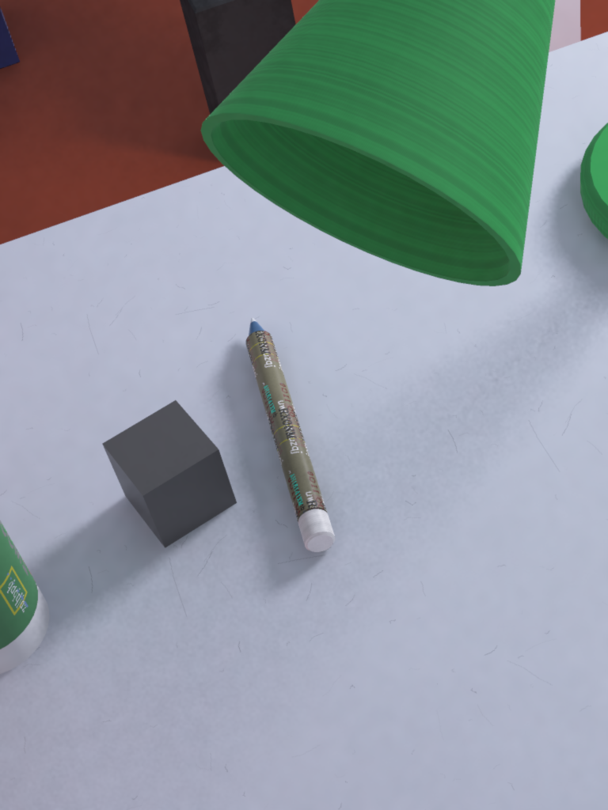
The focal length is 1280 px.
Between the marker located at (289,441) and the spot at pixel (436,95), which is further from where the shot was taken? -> The more distant is the marker located at (289,441).
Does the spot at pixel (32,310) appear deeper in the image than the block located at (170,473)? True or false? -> true
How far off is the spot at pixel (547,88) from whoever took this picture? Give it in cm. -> Maybe 71.3 cm.
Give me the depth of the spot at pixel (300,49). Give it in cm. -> 32.0 cm from the camera.
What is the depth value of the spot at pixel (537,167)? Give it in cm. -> I'd say 66.9 cm.
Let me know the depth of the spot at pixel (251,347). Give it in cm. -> 60.0 cm or so.
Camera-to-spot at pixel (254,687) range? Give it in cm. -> It's 49.2 cm away.
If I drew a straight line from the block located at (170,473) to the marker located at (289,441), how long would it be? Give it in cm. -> Around 5.9 cm.
